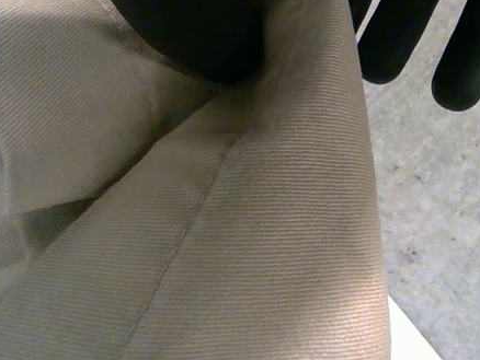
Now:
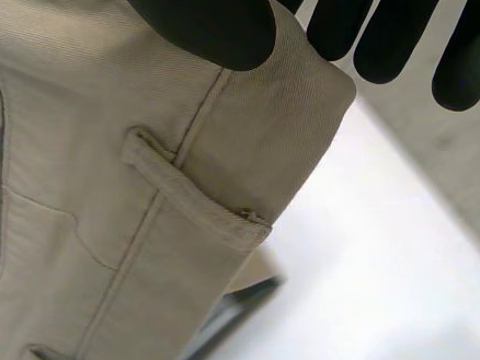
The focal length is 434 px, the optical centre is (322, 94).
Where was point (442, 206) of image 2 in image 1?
[411, 328]
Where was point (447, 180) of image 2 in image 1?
[415, 297]
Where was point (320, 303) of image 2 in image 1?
out of view
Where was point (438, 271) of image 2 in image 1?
out of view
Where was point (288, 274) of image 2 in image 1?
out of view
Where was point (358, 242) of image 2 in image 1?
out of view
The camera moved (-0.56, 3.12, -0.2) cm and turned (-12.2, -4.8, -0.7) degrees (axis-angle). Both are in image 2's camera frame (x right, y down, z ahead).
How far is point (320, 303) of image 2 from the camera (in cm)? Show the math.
Match in image 1: out of view, so can't triangulate
Depth by eye ≈ 39.3 cm
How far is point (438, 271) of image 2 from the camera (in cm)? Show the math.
Match in image 1: out of view, so can't triangulate
Depth by eye ≈ 55.7 cm
